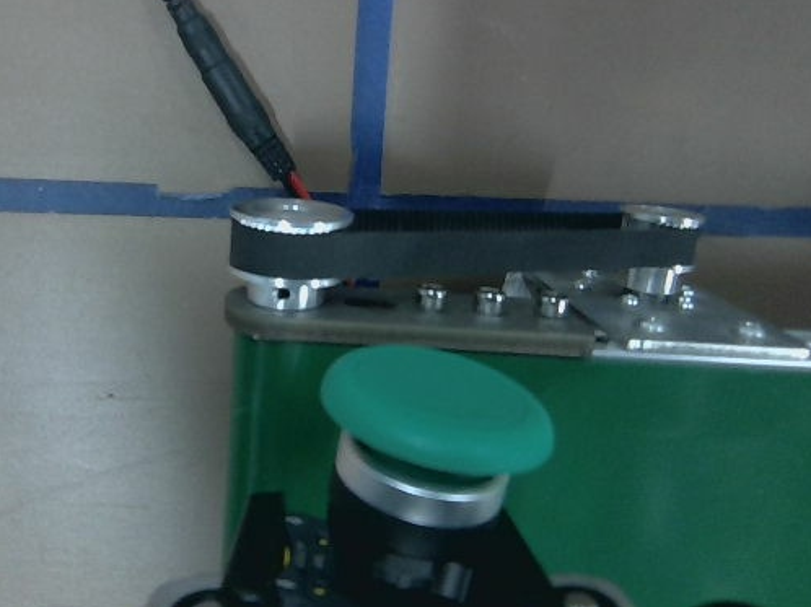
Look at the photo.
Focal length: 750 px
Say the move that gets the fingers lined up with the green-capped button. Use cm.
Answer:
1cm to the right and 4cm up
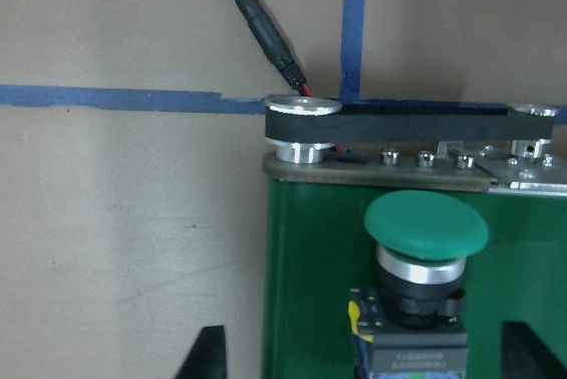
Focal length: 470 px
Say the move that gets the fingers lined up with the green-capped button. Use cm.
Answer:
2cm to the right and 4cm up
